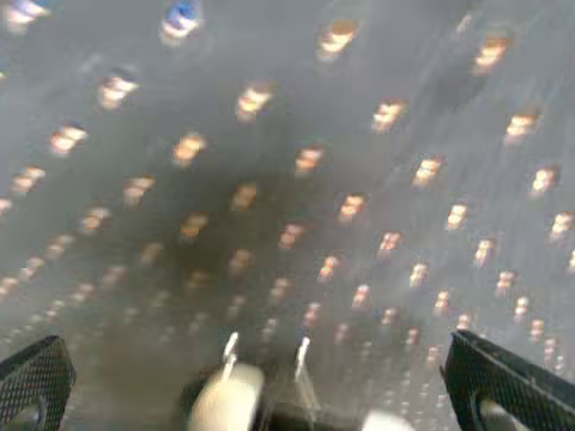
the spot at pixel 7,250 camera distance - 108 mm.
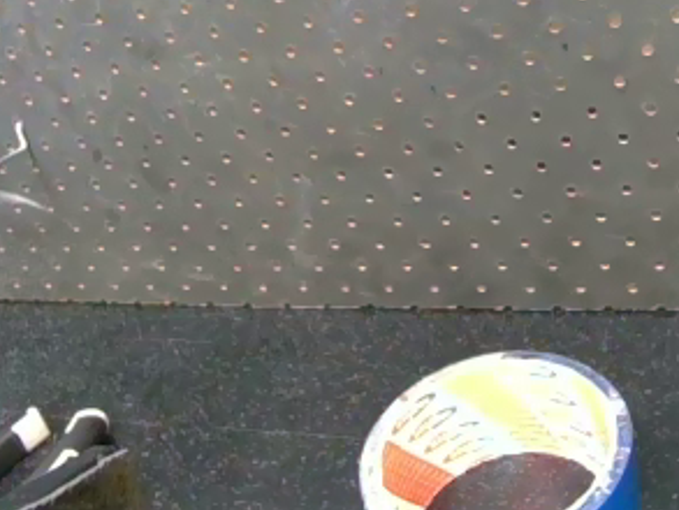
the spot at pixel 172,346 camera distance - 448 mm.
